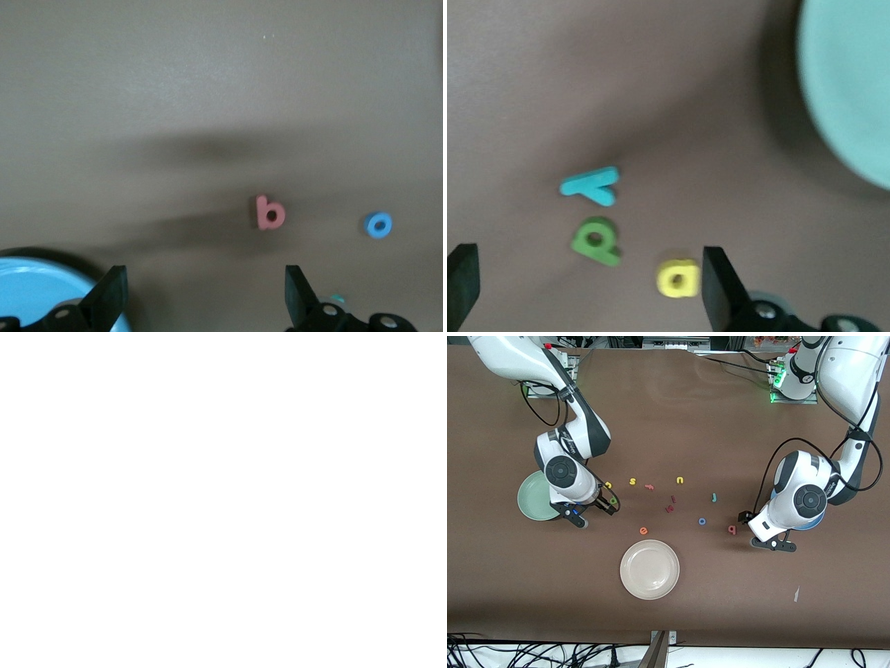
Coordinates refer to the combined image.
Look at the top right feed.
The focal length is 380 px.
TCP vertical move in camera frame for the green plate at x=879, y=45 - Up
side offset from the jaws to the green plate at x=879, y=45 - 16.9cm right
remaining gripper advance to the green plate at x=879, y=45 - 7.5cm
